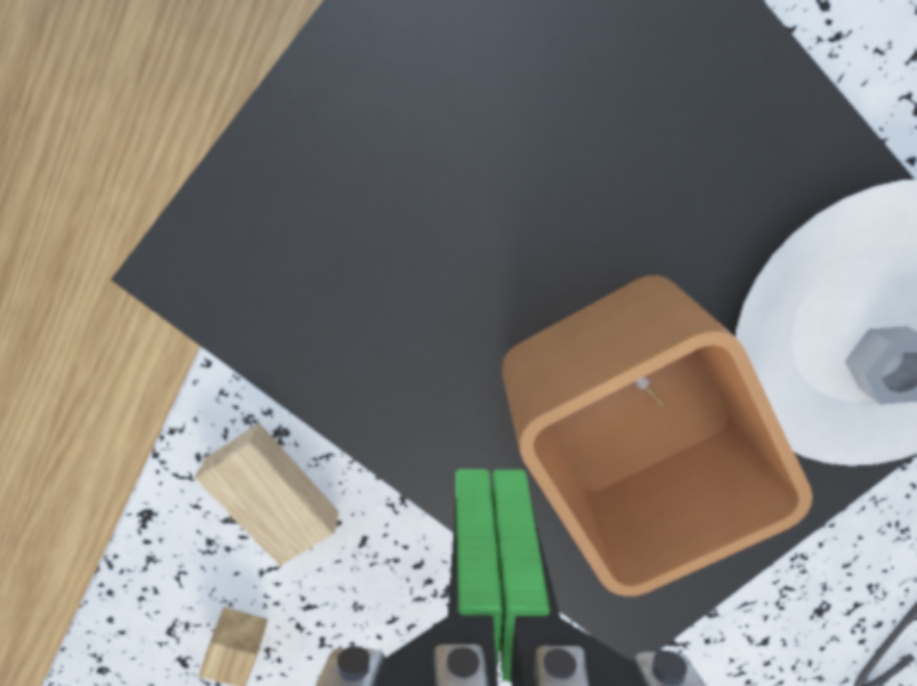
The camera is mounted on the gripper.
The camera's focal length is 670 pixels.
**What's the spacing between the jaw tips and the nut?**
about 359 mm

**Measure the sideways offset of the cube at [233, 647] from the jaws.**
145 mm left

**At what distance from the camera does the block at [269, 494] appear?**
about 401 mm

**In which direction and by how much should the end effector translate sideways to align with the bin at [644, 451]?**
114 mm right

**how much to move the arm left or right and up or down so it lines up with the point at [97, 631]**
250 mm left, 298 mm down

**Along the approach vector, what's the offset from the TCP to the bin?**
about 236 mm

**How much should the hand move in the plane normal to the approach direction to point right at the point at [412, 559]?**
31 mm left, 238 mm down

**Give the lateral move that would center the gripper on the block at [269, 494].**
113 mm left

